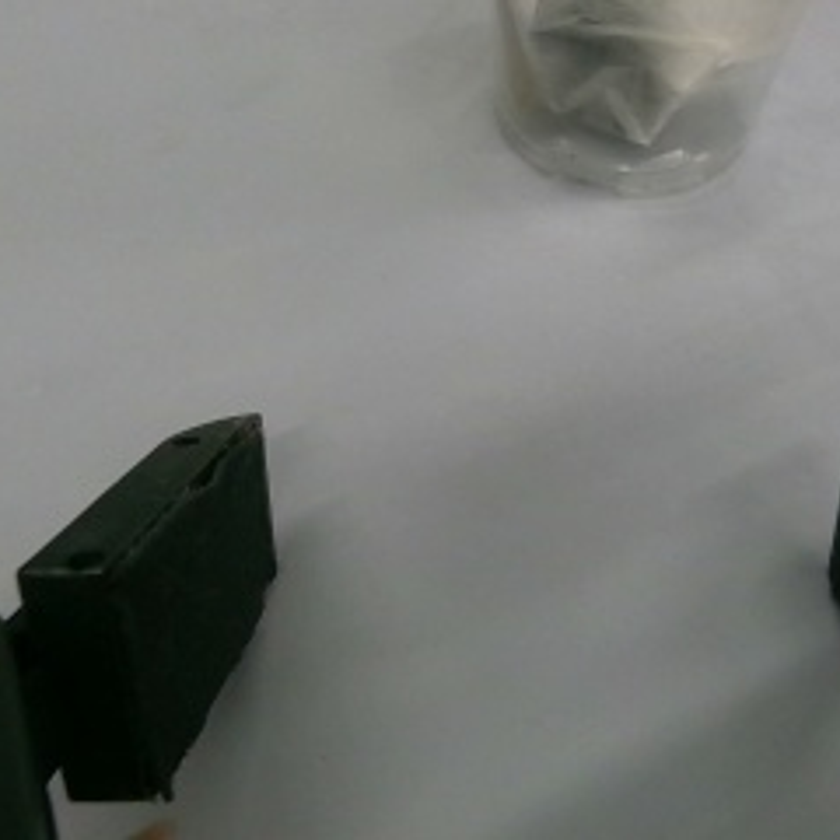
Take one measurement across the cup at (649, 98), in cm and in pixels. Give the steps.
Real size ≈ 5.3 cm
Edges: (498, 98), (761, 98)
Size in the image = 761 - 498 = 263 px
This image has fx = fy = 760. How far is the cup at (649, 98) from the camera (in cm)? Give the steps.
Depth = focal length * real size / size in the image = 760 * 5.3 / 263 = 15.3 cm
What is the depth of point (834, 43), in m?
0.16
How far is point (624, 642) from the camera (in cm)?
10.1
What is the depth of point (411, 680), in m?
0.10
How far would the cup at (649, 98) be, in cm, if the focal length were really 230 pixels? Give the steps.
Depth = focal length * real size / size in the image = 230 * 5.3 / 263 = 4.6 cm
